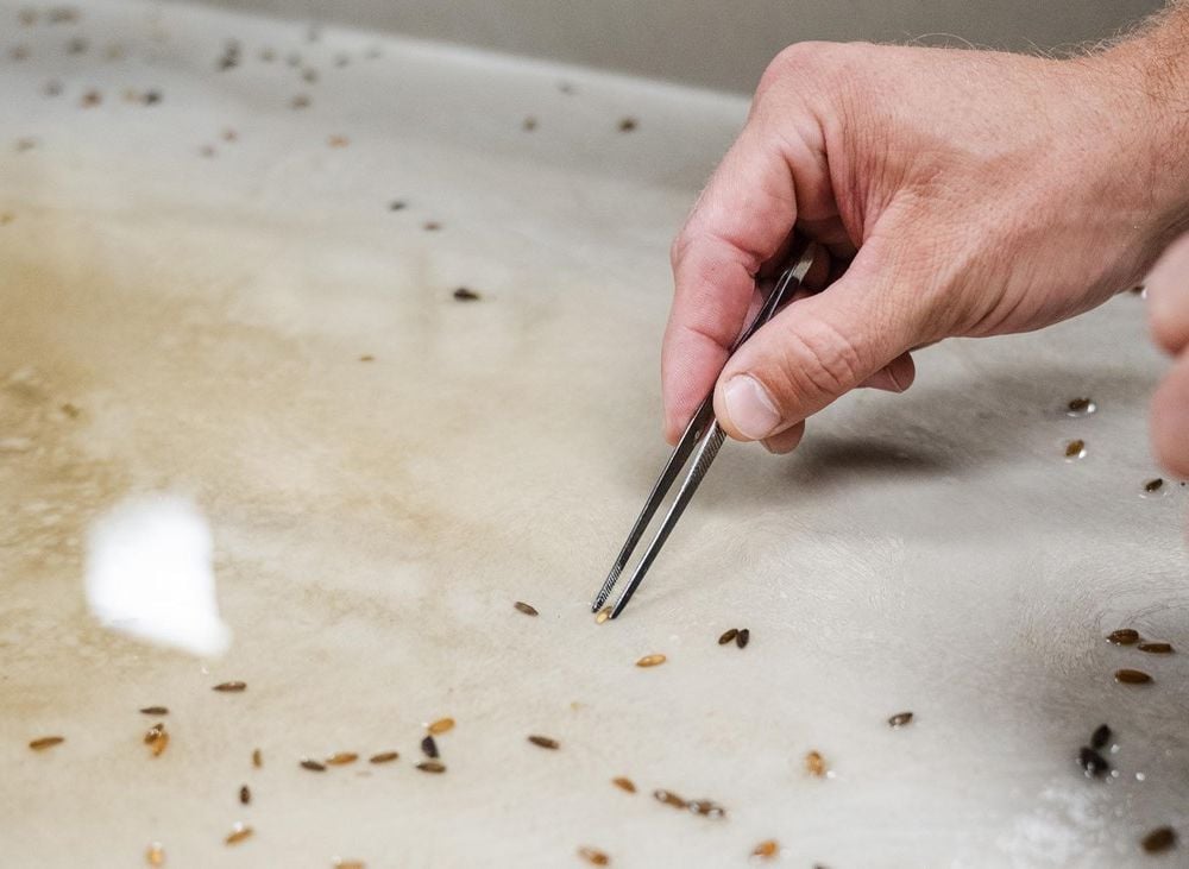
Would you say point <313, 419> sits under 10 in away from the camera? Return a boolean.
false
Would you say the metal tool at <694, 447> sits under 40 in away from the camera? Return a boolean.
true
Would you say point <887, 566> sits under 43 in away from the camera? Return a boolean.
true
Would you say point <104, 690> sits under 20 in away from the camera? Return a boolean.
true
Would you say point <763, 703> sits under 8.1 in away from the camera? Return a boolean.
false
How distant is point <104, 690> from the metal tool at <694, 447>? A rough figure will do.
around 0.17 m
